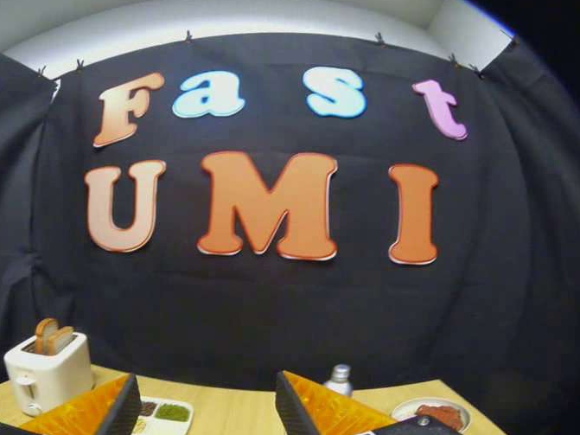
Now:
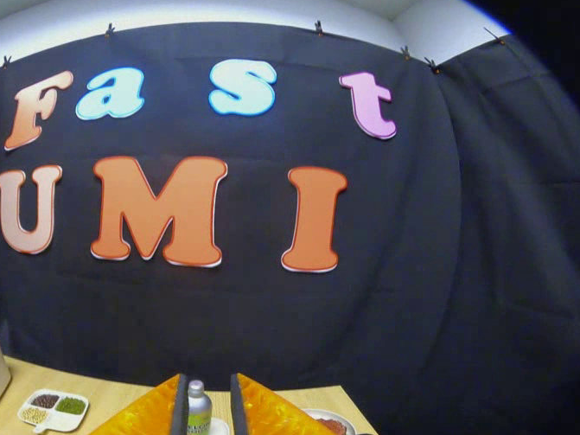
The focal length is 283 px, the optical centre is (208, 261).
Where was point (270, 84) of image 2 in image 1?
[359, 90]
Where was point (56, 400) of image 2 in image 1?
[153, 407]
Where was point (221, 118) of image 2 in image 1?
[322, 119]
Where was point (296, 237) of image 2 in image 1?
[401, 230]
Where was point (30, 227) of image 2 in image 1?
[125, 224]
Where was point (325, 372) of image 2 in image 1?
[423, 368]
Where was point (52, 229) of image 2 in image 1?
[152, 225]
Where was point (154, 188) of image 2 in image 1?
[267, 183]
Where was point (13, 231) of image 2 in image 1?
[103, 229]
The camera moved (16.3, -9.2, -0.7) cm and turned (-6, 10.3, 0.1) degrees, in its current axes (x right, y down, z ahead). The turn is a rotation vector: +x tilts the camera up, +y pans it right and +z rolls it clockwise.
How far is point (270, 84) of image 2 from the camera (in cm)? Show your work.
In image 1: (359, 90)
Lens distortion: too large to triangulate
Depth by eye ≈ 60.1 cm
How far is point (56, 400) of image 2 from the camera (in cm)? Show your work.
In image 1: (153, 407)
Lens distortion: too large to triangulate
Depth by eye ≈ 55.3 cm
